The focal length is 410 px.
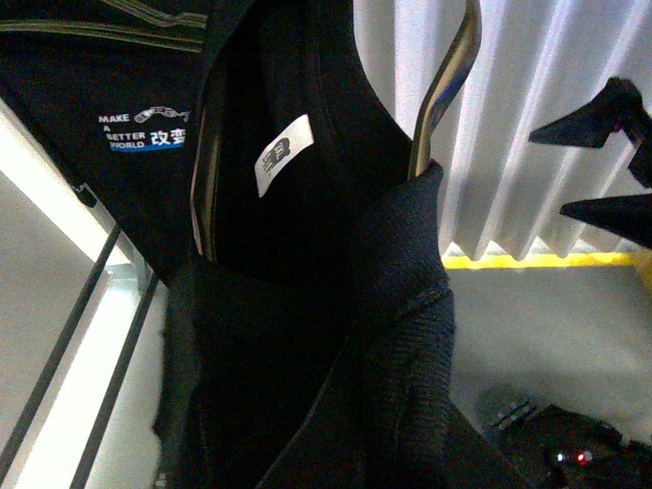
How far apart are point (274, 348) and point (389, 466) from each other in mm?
58

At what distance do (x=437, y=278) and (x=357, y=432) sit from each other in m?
0.03

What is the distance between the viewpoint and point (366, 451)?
2.53 inches

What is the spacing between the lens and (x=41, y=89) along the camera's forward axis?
583mm

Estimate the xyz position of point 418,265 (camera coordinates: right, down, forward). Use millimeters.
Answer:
(15, 2, 67)

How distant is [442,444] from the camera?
5.9 centimetres

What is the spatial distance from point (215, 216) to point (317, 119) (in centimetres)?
6.8

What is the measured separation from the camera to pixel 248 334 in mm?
118

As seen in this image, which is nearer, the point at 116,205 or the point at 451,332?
the point at 451,332

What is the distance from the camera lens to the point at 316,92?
5.36 inches

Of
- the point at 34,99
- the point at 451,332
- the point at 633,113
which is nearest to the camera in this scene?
the point at 451,332

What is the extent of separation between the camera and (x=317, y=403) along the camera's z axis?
0.06m

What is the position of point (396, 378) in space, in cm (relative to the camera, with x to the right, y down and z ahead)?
(1.2, 2.1, 6.7)

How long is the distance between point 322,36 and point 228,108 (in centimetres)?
5.5

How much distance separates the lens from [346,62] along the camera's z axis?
0.13m

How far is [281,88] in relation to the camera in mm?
156

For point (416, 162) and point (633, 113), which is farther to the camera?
point (633, 113)

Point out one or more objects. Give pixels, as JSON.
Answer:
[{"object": "silver wire hook", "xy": [448, 83]}]
